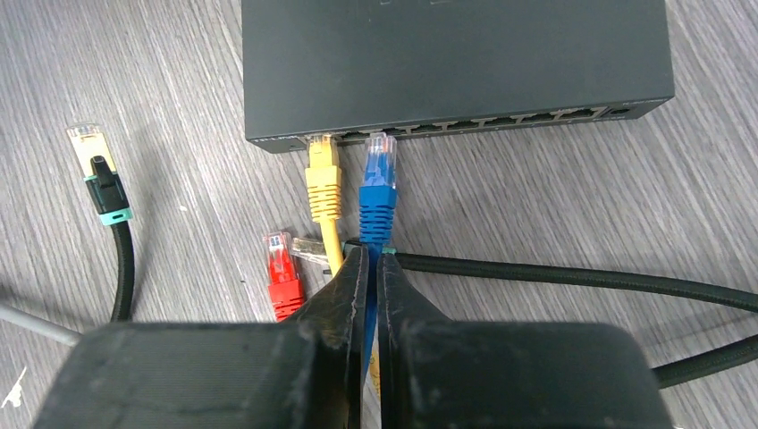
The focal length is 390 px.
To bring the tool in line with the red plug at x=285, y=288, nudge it left.
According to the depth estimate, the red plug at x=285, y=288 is 16 cm from the camera.
